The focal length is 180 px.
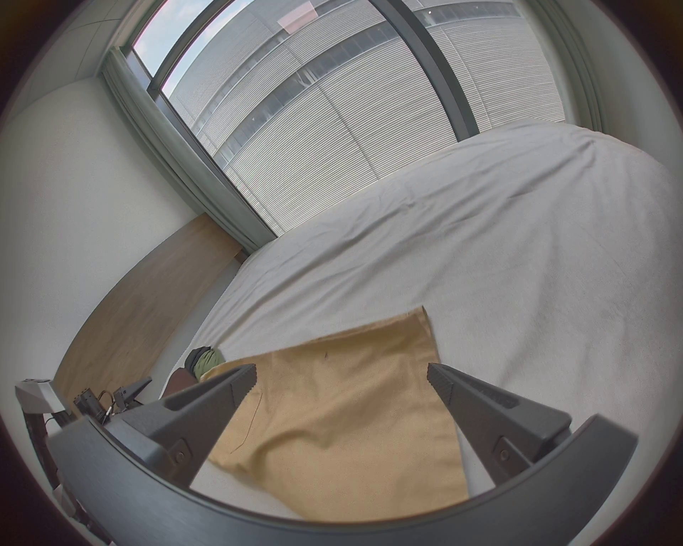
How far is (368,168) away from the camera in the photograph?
953 millimetres

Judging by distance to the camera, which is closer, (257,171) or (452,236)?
(452,236)

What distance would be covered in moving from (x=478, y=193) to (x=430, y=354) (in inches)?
14.20

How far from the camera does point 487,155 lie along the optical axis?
427 mm

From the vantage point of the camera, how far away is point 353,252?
0.450 m

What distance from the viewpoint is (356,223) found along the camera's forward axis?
0.575 m

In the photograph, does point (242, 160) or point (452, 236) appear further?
point (242, 160)

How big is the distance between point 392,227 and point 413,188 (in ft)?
0.736

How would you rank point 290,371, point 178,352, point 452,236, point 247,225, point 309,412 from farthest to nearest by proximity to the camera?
point 247,225, point 178,352, point 452,236, point 290,371, point 309,412

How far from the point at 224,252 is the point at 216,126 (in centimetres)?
86.6

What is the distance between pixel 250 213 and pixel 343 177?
2.158ft

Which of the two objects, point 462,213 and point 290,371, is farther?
point 462,213

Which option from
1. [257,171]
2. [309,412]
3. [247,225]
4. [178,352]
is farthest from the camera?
[247,225]

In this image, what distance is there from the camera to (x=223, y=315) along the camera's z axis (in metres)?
0.695

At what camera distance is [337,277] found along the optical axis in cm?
40.5

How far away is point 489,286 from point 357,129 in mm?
1014

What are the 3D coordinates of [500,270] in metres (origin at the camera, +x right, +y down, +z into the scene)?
(0.206, -0.004, 0.193)

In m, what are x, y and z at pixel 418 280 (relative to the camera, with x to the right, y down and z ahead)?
(0.117, 0.011, 0.268)

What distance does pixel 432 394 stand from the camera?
147mm

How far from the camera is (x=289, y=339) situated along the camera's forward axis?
1.128ft

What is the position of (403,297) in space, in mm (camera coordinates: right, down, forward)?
(92, 35, 262)

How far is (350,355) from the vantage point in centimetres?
22.3

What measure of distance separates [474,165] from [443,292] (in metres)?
0.478
